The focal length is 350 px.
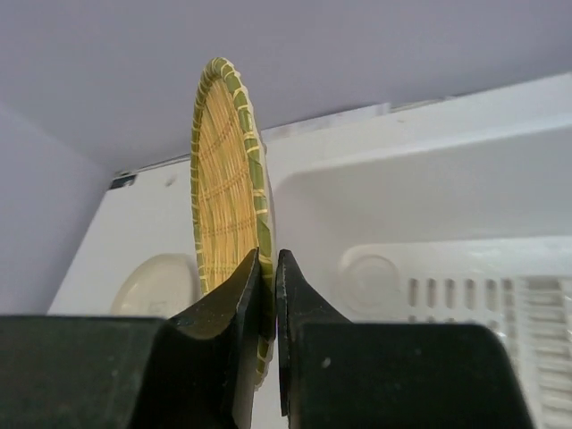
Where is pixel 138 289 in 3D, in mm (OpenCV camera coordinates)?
(-274, 128, 644)

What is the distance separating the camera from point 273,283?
124 millimetres

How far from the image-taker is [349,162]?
0.314 m

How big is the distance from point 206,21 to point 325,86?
20.6 cm

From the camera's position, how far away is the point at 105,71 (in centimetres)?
64.5

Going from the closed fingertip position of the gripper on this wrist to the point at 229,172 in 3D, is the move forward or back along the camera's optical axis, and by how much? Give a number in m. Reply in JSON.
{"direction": "forward", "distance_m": 0.071}

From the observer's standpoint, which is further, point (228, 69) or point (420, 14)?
point (420, 14)

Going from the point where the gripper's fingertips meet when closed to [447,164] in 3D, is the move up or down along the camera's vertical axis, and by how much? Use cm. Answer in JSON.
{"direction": "up", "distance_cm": 6.2}

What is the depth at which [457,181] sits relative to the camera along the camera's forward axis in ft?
0.986

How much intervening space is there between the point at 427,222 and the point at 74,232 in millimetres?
870

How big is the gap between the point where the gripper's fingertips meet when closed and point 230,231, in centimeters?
8.0

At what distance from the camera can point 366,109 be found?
58.7 centimetres

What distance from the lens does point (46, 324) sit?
0.033m

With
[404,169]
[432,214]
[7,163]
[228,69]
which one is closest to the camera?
[228,69]

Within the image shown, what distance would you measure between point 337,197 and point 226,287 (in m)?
0.271

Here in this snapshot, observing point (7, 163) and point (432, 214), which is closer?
point (432, 214)

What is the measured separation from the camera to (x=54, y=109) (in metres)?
0.775

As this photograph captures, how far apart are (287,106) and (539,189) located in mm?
445

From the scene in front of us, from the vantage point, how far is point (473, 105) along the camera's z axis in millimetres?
476

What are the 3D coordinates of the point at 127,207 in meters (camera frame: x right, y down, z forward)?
(-0.379, -0.029, 0.830)

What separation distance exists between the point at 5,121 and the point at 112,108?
0.268 m

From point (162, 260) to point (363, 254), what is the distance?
38.9cm

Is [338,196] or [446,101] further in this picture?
[446,101]

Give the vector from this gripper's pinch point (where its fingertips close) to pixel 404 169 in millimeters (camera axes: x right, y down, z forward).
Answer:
(109, -60, 154)

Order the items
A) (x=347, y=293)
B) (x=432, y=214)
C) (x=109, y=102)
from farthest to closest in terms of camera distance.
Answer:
(x=109, y=102)
(x=347, y=293)
(x=432, y=214)

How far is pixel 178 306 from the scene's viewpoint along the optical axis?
1.881 feet

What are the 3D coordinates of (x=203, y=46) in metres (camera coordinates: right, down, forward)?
(-0.132, -0.276, 0.552)
